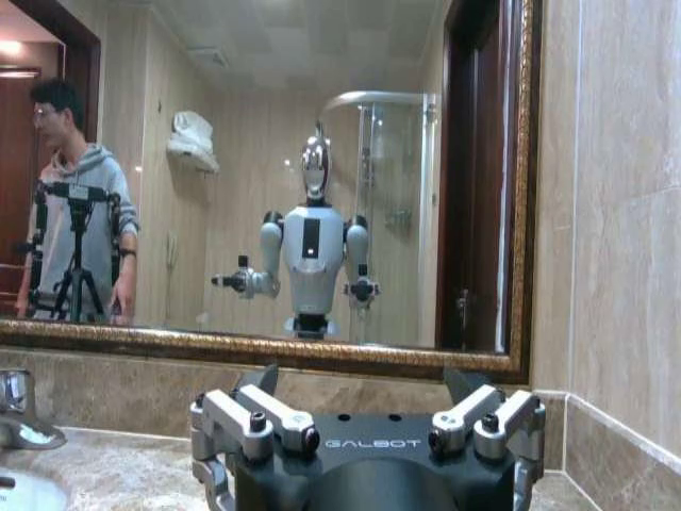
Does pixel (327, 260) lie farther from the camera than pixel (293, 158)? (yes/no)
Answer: No.
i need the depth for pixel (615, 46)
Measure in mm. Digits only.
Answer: 488
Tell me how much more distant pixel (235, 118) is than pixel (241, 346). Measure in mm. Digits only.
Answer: 995
